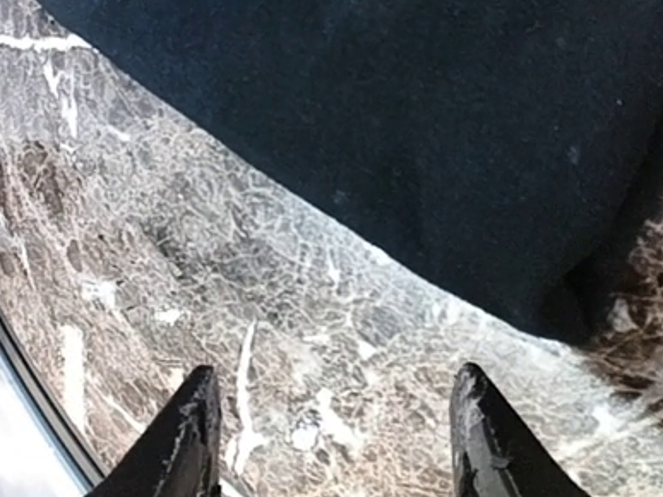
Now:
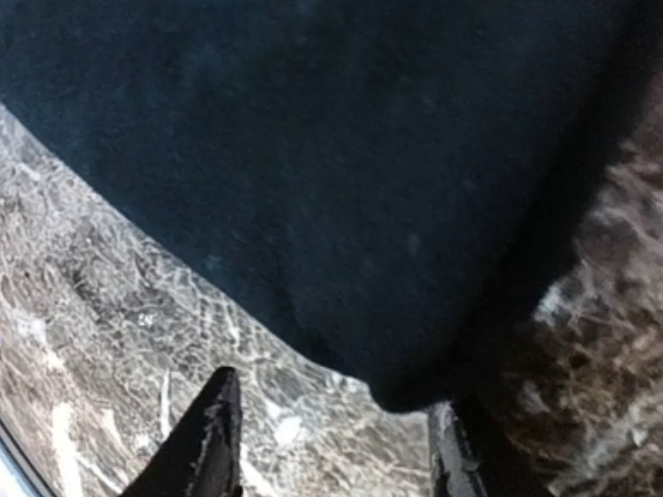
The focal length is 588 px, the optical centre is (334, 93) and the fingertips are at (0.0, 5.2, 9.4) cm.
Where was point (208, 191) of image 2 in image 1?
[336, 131]
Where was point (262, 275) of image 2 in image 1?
[390, 205]
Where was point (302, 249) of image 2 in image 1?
[430, 180]
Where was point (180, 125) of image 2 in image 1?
[316, 70]
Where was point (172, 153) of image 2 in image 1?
[302, 97]
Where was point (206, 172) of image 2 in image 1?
[336, 114]
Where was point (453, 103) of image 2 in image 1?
[588, 42]
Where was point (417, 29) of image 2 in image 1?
out of view
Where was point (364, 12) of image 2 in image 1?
out of view
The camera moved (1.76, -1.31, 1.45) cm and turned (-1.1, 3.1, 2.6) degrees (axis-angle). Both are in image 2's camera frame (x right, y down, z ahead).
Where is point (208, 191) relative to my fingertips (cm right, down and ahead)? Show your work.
In image 1: (336, 131)
Lens distortion: small
Without the rotation = (336, 131) rotated by (1.1, -3.1, -2.6) degrees = (306, 120)
Shift in x = 306 - 208 = 98 px
Pixels from centre = 306 - 334 = -28 px
Depth = (focal length · move right - pixels from centre · move ahead) / shift = (588 · 1.76 - (-28) · 1.45) / 98 = (1034.88 - (-40.6)) / 98 = 1075.48 / 98 = 11.0 cm
Right of the camera = (x - centre x) · depth / focal length = (208 - 334) · 11.0 / 588 = -2.4 cm
Down from the camera = (y - centre y) · depth / focal length = (191 - 93) · 11.0 / 588 = 1.8 cm
From the fingertips = (right, down, depth) - fingertips = (-2.4, 1.8, 11.0) - (0.0, 5.2, 9.4) = (-2.4, -3.4, 1.6) cm
If I closed now, would that point be between the fingertips? no
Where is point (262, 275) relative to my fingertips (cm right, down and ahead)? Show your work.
In image 1: (390, 205)
Lens distortion: small
Without the rotation = (390, 205) rotated by (1.1, -3.1, -2.6) degrees = (363, 191)
Shift in x = 363 - 262 = 101 px
Pixels from centre = 363 - 334 = 29 px
Depth = (focal length · move right - pixels from centre · move ahead) / shift = (588 · 1.76 - 29 · 1.45) / 101 = (1034.88 - 42.05) / 101 = 992.83 / 101 = 9.8 cm
Right of the camera = (x - centre x) · depth / focal length = (262 - 334) · 9.8 / 588 = -1.2 cm
Down from the camera = (y - centre y) · depth / focal length = (275 - 93) · 9.8 / 588 = 3.0 cm
From the fingertips = (right, down, depth) - fingertips = (-1.2, 3.0, 9.8) - (0.0, 5.2, 9.4) = (-1.2, -2.2, 0.4) cm
If I closed now, would that point be between the fingertips? maybe
